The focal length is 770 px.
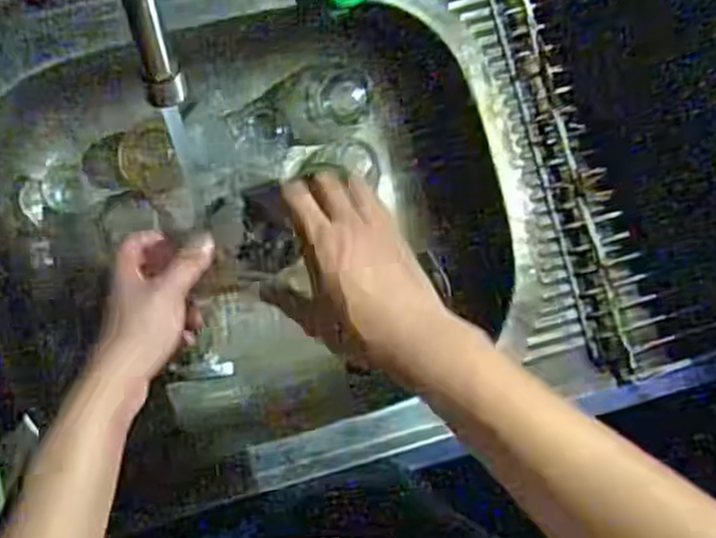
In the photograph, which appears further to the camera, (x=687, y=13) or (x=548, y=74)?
(x=548, y=74)

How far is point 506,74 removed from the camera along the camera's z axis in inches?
28.11

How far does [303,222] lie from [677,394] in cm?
42.0

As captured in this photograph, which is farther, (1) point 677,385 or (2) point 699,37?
(1) point 677,385

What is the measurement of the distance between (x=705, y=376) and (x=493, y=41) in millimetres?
346

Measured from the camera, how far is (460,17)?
2.381 feet

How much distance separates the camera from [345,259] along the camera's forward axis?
49.2 centimetres

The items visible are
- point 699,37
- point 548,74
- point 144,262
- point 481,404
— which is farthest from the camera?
point 548,74

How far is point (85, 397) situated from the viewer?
1.439 ft

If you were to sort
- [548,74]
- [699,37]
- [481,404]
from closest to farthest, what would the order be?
[481,404]
[699,37]
[548,74]

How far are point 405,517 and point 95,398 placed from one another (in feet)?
1.024

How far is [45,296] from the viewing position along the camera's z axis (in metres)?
0.735

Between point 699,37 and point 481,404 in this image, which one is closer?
point 481,404

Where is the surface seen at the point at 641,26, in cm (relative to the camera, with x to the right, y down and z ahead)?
(22.9, -20.0, 66.0)

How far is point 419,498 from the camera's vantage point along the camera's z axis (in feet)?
2.149

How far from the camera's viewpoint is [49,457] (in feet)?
1.335

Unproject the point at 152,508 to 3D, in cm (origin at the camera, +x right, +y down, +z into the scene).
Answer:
(-17.9, 20.7, 66.3)

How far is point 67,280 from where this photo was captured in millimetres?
753

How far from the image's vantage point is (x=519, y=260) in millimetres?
724

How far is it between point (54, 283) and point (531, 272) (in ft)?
1.504

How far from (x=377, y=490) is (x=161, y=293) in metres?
0.274

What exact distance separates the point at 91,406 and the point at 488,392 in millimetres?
228

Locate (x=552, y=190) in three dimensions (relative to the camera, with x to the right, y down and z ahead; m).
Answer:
(0.171, -0.072, 0.719)
